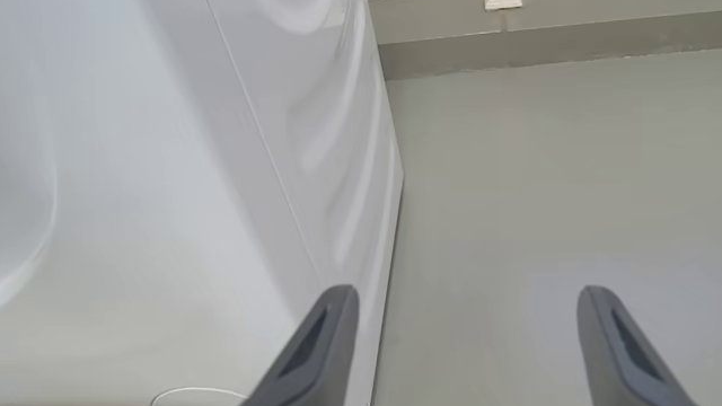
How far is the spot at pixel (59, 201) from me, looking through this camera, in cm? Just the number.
32.1
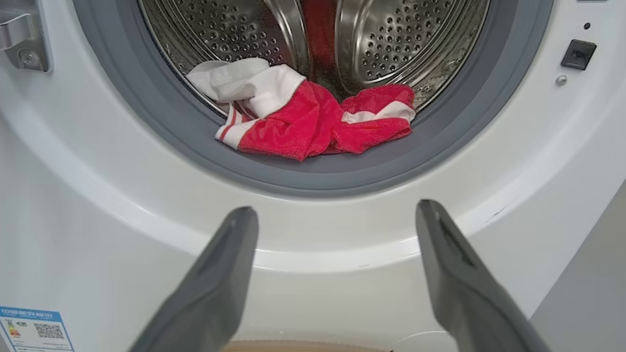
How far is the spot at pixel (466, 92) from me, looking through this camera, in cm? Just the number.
32.6
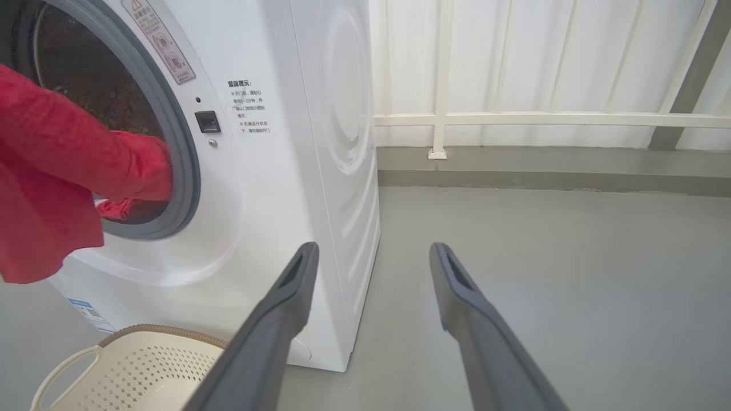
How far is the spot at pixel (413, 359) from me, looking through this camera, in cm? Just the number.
50.6
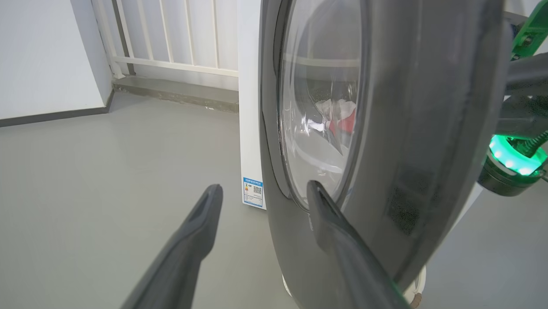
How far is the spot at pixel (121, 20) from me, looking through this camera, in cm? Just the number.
124.5
